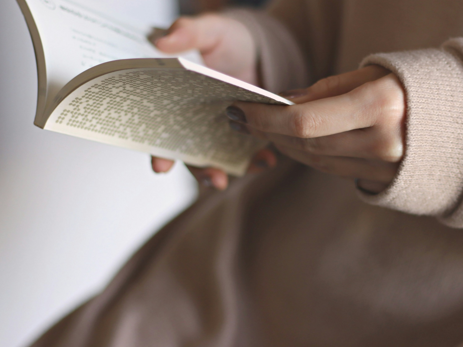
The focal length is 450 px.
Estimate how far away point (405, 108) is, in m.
0.222
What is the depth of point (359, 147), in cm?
23.4
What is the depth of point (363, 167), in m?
0.252
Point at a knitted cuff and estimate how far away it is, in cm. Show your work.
Pixel: (433, 131)
Edge pixels: (430, 214), (437, 49)
Size in the image = √((437 − 430)² + (214 − 49)²) = 165 px
Actual size ≈ 8.5 cm
Distance = focal length × actual size ÷ size in the image = 450 × 8.5 ÷ 165 = 23.2 cm
